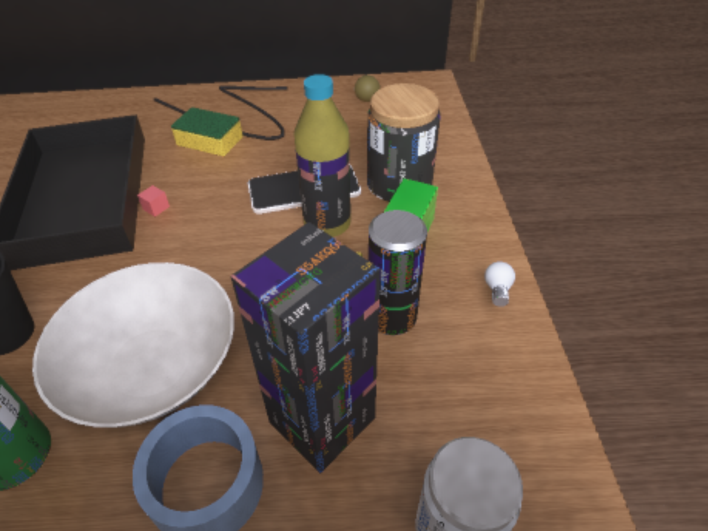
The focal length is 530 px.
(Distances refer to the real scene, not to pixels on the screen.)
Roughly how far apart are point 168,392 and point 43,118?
618 millimetres

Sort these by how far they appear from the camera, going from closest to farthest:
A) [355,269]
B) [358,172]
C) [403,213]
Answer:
[355,269] < [403,213] < [358,172]

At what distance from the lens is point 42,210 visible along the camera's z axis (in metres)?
0.702

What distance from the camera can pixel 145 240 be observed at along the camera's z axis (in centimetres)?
66.5

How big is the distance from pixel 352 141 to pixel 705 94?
1.951 m

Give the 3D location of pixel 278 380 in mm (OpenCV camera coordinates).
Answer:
(-57, 86, 400)

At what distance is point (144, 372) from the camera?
53.0 cm

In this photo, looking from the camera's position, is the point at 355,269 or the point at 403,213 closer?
the point at 355,269

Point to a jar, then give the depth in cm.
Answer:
[468, 505], 34.6 cm

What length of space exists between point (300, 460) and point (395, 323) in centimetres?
16.1

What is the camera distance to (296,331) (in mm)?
316

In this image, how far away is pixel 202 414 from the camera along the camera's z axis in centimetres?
45.1

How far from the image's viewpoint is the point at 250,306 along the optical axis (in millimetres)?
351

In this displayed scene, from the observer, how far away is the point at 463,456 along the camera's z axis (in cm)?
36.8

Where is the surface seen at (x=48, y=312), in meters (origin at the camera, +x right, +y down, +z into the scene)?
(-0.344, 0.053, 0.587)

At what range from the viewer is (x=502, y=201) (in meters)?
0.707

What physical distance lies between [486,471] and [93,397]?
0.365m
